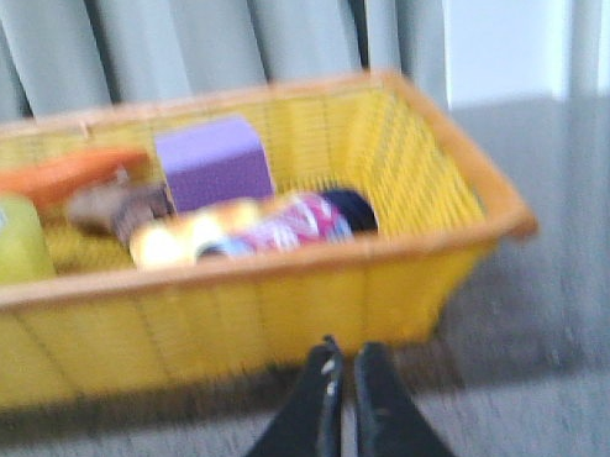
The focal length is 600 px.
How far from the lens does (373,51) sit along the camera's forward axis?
616 mm

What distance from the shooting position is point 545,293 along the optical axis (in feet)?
0.978

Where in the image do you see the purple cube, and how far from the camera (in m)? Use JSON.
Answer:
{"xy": [215, 161], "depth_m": 0.353}

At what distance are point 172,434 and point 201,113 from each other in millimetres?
273

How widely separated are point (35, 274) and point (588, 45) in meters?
0.554

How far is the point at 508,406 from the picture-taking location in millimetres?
231

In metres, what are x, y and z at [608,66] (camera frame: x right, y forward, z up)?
(0.311, 0.606, 0.166)

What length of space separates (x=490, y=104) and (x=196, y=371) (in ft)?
1.601

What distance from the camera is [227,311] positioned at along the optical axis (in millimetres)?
224

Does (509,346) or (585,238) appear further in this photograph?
(585,238)

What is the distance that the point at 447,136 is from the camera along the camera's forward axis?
290 millimetres

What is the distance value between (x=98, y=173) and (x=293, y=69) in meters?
0.277

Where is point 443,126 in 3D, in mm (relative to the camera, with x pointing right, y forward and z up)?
(70, 303, 52)

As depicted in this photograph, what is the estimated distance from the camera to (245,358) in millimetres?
253

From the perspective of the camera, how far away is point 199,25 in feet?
1.959

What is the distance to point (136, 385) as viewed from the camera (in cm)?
26.0

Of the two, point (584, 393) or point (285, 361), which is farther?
point (285, 361)

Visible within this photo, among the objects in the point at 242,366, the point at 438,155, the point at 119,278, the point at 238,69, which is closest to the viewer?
the point at 119,278
